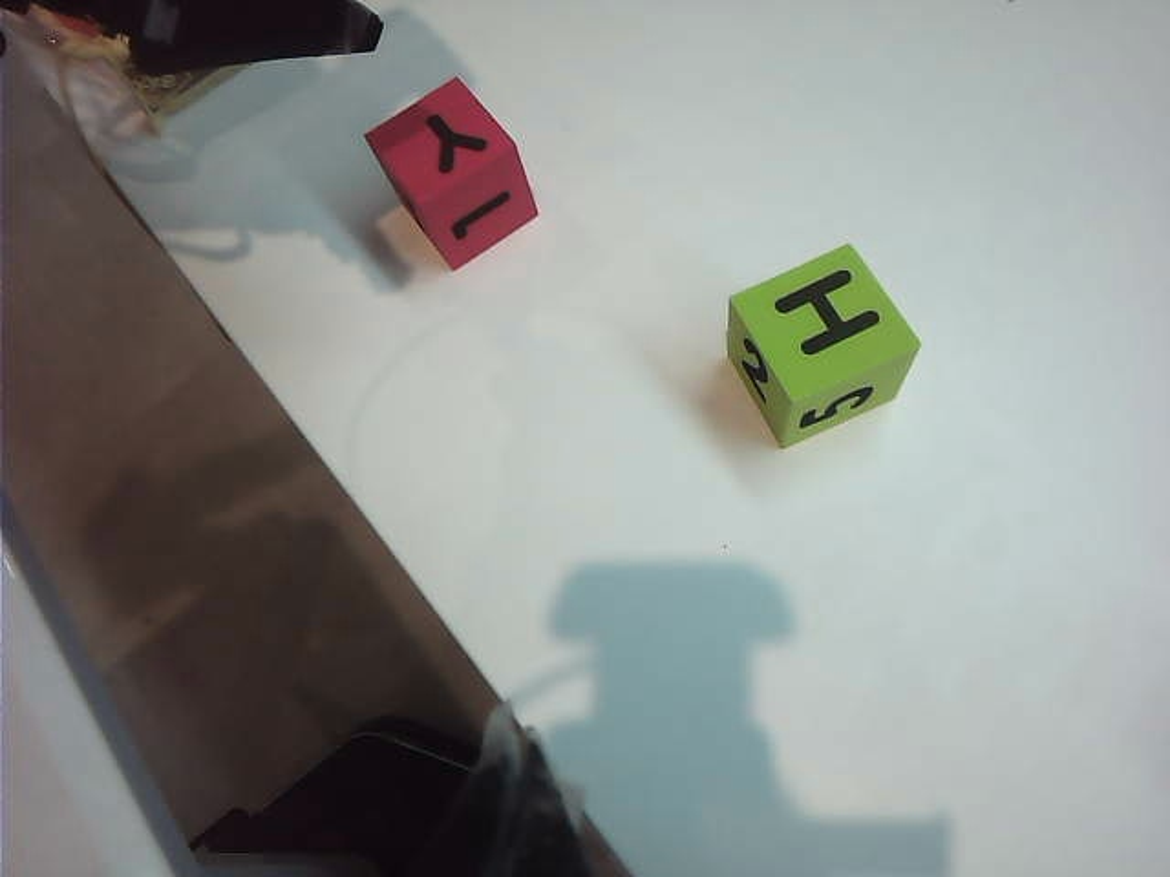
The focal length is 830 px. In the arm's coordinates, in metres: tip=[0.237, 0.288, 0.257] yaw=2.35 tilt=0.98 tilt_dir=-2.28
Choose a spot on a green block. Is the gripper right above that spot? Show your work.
Green block: at (823, 348)
Where the gripper would land: (649, 796)
Gap right in the picture: about 0.068 m
Gap up in the picture: about 0.152 m
Picture right, in the arm's axes = (cos(yaw), sin(yaw)) = (cos(2.35), sin(2.35)) = (-0.703, 0.711)
Picture up, in the arm's axes = (-sin(yaw), cos(yaw)) = (-0.711, -0.703)
Move = gap right * picture right + gap up * picture up = 0.068 * (-0.703, 0.711) + 0.152 * (-0.711, -0.703) = (-0.156, -0.059) m
Target = tip + move = (0.237, 0.288) + (-0.156, -0.059) = (0.081, 0.229) m
Length of the move = sqrt((-0.156)^2 + (-0.059)^2) = 0.167 m
Lined up (within 0.02 m)? 0.167 >= 0.02, so no
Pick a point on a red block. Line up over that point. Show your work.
Red block: at (448, 159)
Where the gripper would land: (649, 796)
Gap right in the picture: about -0.081 m
Gap up in the picture: about 0.249 m
Picture right, in the arm's axes = (cos(yaw), sin(yaw)) = (cos(2.35), sin(2.35)) = (-0.703, 0.711)
Picture up, in the arm's axes = (-sin(yaw), cos(yaw)) = (-0.711, -0.703)
Move = gap right * picture right + gap up * picture up = -0.081 * (-0.703, 0.711) + 0.249 * (-0.711, -0.703) = (-0.120, -0.233) m
Target = tip + move = (0.237, 0.288) + (-0.120, -0.233) = (0.117, 0.055) m
Length of the move = sqrt((-0.120)^2 + (-0.233)^2) = 0.262 m
Lined up before moving (within 0.02 m)? 0.262 >= 0.02, so no
